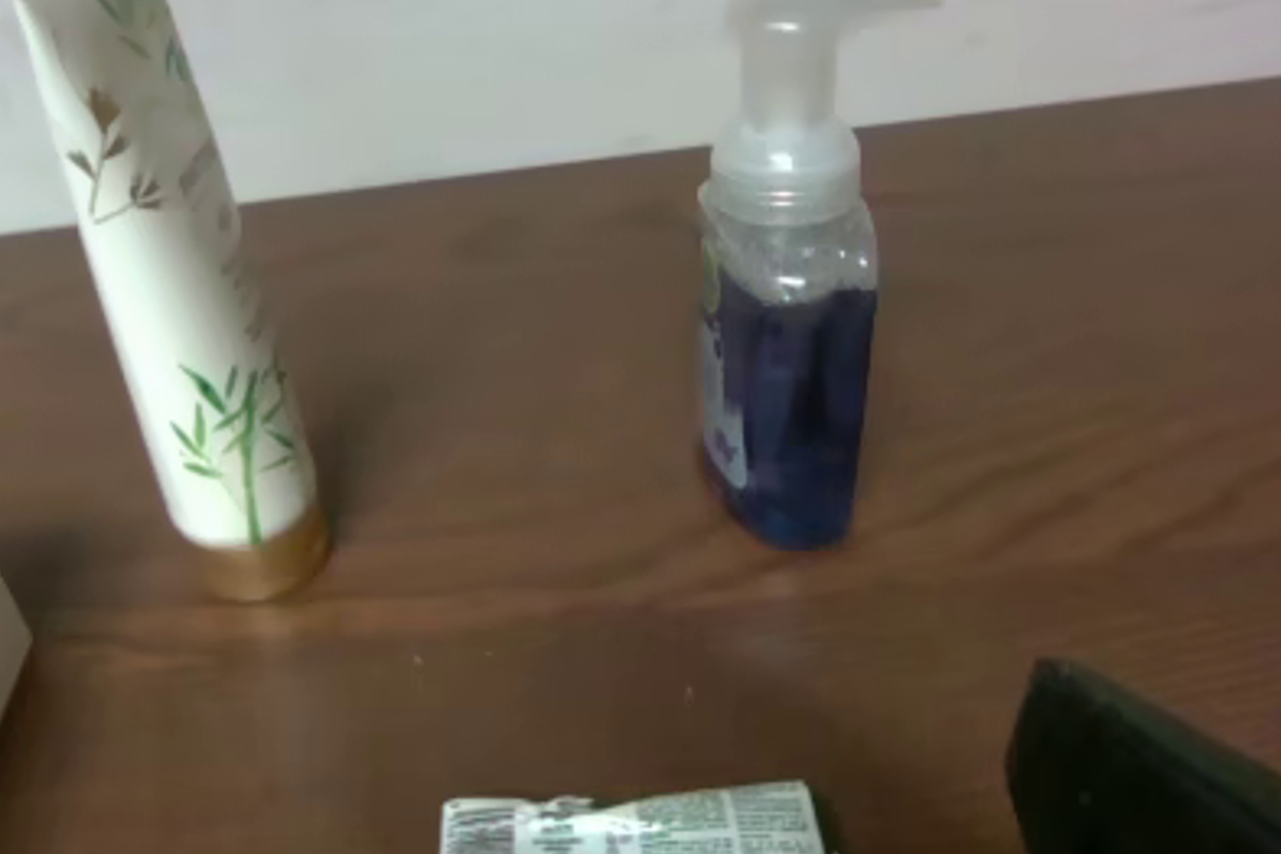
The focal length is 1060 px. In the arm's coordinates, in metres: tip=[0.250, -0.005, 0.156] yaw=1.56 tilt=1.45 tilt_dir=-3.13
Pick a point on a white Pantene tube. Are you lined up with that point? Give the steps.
White Pantene tube: pixel (138, 154)
Going straight down, the gripper lands: below the image
Error right in the image ~ -0.092 m
Error up in the image ~ 0.192 m
Image right, in the arm's axes = (cos(yaw), sin(yaw)) = (cos(1.56), sin(1.56)) = (0.011, 1.000)
Image up, in the arm's axes = (-sin(yaw), cos(yaw)) = (-1.000, 0.011)
Move = error right * image right + error up * image up = -0.092 * (0.011, 1.000) + 0.192 * (-1.000, 0.011) = (-0.193, -0.090) m
Target = tip + move = (0.250, -0.005) + (-0.193, -0.090) = (0.057, -0.095) m
Length of the move = sqrt((-0.193)**2 + (-0.090)**2) = 0.213 m
Lined up (within 0.02 m)? 0.213 >= 0.02, so no
